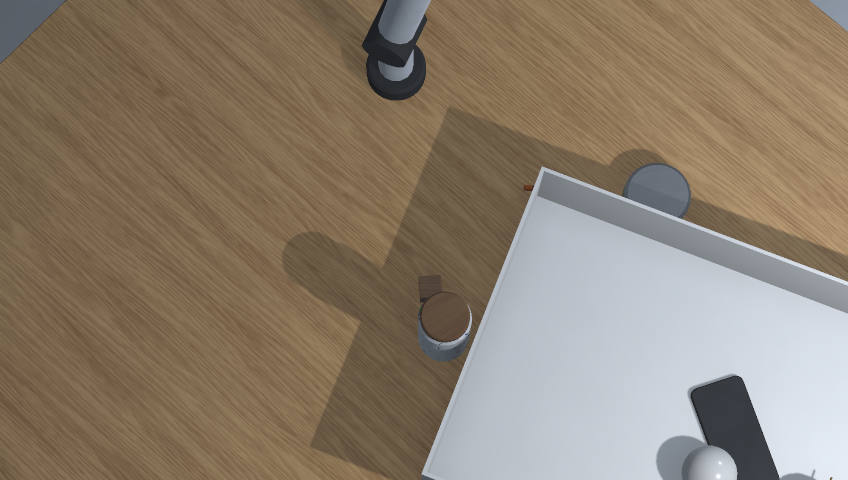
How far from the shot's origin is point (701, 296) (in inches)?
78.21

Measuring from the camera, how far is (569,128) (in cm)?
204.1

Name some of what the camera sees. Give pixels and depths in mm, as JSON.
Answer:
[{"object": "jar", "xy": [444, 326], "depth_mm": 1831}]

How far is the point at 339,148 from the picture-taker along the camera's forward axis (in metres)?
2.03

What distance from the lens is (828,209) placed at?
201.7cm

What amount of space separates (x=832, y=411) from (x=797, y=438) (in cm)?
5.7

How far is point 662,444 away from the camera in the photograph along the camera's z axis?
194.3cm

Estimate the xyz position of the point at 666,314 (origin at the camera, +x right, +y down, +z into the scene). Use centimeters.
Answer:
(30.7, 9.4, 198.1)

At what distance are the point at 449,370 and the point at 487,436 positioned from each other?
96 mm

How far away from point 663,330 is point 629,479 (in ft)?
0.63

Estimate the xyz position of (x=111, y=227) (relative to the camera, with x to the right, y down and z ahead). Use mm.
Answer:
(-401, -16, 2009)

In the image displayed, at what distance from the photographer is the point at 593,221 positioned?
79.09 inches

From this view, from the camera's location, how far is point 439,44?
6.783 feet

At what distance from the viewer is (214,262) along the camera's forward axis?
199.8cm

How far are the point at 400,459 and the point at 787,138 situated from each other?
2.143 feet
